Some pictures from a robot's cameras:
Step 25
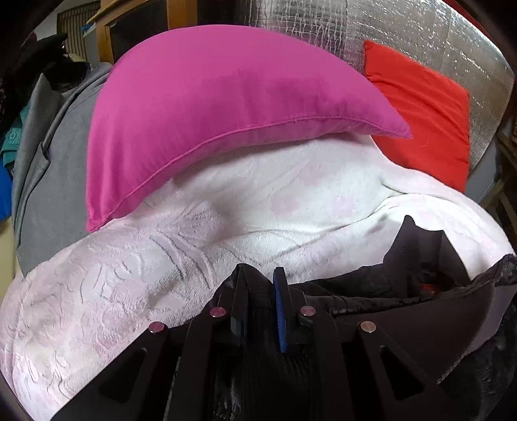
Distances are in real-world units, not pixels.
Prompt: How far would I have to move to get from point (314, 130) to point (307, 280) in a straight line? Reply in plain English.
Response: My estimate is 15.1 centimeters.

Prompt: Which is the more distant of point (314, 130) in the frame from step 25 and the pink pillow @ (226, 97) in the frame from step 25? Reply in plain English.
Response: That would be point (314, 130) in the frame from step 25.

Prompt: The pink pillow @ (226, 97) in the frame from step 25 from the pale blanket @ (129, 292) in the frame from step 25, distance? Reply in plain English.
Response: 20.5 centimeters or so.

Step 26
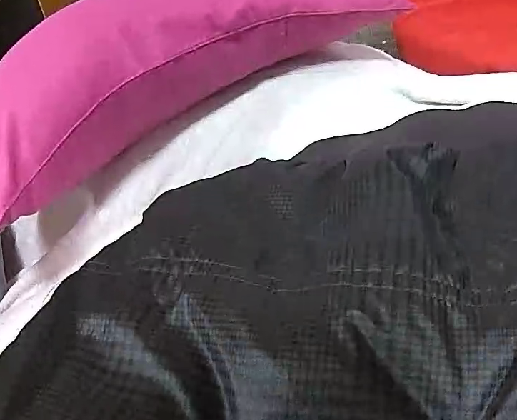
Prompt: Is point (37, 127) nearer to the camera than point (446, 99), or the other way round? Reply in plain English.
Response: Point (37, 127) is closest.

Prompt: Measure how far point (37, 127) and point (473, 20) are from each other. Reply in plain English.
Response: It's about 52.8 centimeters.

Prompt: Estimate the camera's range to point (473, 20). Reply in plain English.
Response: I'd estimate 51.0 centimeters.

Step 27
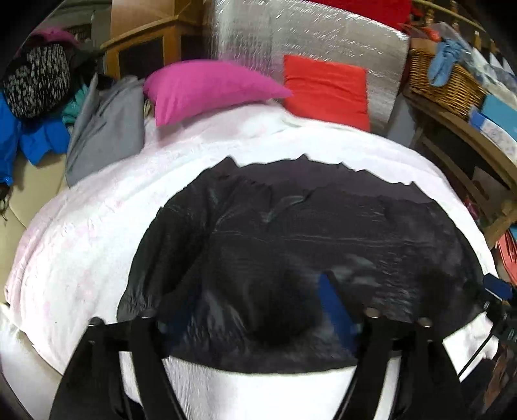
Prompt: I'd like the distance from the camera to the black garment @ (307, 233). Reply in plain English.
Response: Somewhere near 20.1 centimeters.

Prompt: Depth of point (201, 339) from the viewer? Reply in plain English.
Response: That's 13.6 centimeters.

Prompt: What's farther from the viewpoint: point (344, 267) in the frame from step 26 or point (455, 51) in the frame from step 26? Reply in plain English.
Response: My answer is point (455, 51) in the frame from step 26.

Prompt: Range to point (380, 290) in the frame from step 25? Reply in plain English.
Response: It's 15.8 centimeters away.

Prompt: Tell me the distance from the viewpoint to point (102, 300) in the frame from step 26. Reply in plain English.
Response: That's 16.8 centimeters.

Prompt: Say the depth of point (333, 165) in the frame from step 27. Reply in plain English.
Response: Its depth is about 37.2 centimeters.

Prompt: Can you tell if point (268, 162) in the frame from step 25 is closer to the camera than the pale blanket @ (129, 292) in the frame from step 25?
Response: No

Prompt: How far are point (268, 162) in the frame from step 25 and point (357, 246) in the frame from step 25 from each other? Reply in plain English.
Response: roughly 14.8 centimeters

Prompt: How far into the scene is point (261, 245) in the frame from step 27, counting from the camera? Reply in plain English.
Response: 19.3 centimeters from the camera.

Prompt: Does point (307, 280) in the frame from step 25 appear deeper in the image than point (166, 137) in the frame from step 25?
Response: Yes

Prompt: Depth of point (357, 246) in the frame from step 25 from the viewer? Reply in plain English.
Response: Around 22.1 centimeters.

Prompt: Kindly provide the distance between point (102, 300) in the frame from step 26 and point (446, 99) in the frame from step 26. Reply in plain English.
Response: That's roughly 36.3 centimeters.

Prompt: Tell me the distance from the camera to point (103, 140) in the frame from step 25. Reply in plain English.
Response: 11.2 centimeters or so.

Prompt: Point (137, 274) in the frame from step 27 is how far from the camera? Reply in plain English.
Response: It's about 15.4 centimeters away.

